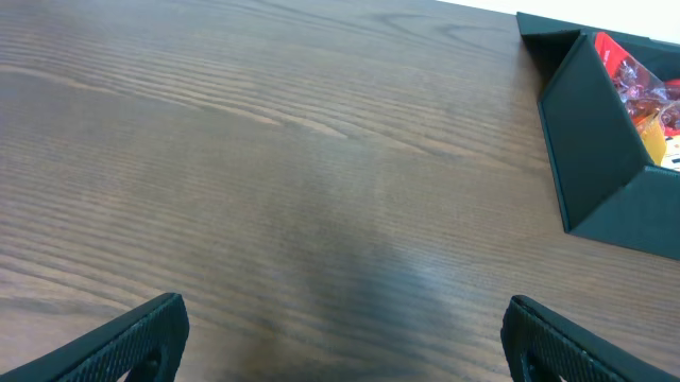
> Could you estimate how far the spot at pixel <347, 290> is from the camera (cm)? A rough figure will do.
22
> does the spot at pixel <349, 239> sit closer to the lens than the spot at pixel <166, 328> does
no
> how far between the spot at pixel <349, 239> and the spot at pixel <602, 323>
Answer in cm. A rough figure will do.
18
> Now find how far the spot at pixel <347, 290> is from the spot at pixel <166, 328>. Answer in cm. A rough figure will do.
15
> Would you say the spot at pixel <57, 292> sits under 50 centimeters away from the camera?
yes
